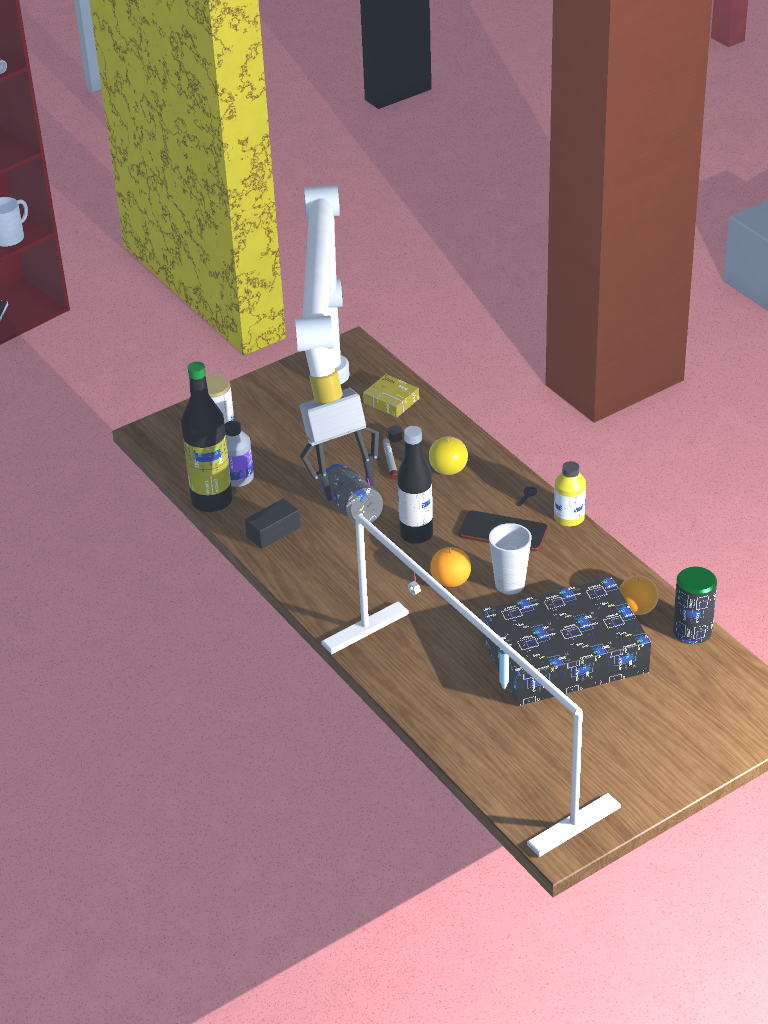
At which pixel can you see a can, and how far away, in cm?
(694,605), 335.4 cm

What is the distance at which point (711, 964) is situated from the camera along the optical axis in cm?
375.7

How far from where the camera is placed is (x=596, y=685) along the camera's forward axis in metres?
3.348

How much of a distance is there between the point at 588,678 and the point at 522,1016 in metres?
0.735

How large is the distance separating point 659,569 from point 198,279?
4.947 feet

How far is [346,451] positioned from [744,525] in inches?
48.85

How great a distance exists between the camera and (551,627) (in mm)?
3357

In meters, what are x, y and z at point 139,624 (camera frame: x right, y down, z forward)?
(-0.540, 0.248, 4.505)

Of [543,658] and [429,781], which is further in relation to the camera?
[429,781]

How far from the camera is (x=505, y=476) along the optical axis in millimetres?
3768

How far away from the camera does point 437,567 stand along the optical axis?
11.511 feet

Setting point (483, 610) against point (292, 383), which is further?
point (292, 383)

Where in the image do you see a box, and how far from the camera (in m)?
(569, 639), 3.334 m

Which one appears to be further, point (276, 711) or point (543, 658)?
point (276, 711)

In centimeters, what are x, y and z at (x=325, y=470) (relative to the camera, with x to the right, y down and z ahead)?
(-10.0, -7.1, 348.6)

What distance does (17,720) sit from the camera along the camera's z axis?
14.091 feet

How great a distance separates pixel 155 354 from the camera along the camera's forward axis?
5.276 m

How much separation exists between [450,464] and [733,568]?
109.0 cm

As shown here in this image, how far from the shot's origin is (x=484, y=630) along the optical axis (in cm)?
309.0
